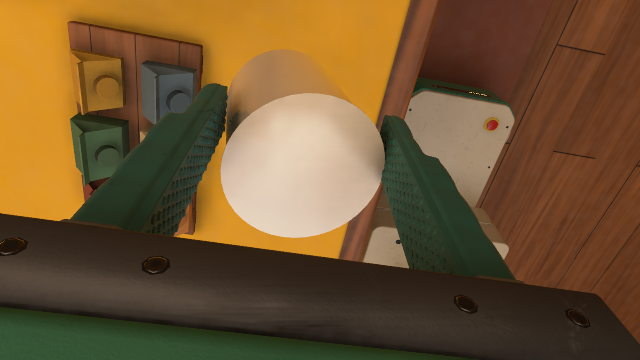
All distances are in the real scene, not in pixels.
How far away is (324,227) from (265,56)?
10.3cm

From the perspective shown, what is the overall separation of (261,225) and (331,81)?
0.266ft

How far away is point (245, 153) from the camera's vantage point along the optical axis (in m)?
0.171

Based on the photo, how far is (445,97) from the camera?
1184mm

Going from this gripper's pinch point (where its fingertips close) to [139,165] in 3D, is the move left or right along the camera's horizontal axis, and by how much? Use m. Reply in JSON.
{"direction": "left", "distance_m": 0.045}

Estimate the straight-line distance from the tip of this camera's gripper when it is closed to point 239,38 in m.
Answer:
0.417

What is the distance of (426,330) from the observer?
0.228ft

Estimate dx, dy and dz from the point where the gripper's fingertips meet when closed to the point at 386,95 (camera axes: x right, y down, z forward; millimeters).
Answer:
(115, -106, 433)

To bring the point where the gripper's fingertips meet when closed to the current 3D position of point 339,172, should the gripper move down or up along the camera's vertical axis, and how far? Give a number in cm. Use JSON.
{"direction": "down", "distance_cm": 2.7}

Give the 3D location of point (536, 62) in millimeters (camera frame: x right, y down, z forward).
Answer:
(741, -402, 1357)

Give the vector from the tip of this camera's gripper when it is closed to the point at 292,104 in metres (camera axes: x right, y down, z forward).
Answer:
(-0.003, -0.001, -0.042)

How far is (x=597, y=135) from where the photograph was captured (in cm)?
150.1

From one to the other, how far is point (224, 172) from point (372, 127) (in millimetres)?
68

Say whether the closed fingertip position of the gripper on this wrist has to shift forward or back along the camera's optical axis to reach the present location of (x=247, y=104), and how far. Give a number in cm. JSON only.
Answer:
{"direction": "back", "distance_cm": 2.5}

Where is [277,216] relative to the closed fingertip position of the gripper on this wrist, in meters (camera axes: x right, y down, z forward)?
(-0.012, 0.048, -0.014)

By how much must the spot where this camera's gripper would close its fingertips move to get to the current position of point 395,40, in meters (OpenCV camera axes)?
(0.118, -0.173, 0.371)

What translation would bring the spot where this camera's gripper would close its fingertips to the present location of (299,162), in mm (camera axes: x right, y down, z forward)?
(-1, 22, -27)

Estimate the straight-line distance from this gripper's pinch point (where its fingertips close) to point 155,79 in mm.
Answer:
377

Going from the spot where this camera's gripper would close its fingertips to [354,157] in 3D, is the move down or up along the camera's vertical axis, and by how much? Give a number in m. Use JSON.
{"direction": "down", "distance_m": 0.020}

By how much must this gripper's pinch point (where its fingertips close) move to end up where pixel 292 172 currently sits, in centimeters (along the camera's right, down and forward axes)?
(-0.4, 2.7, -2.5)
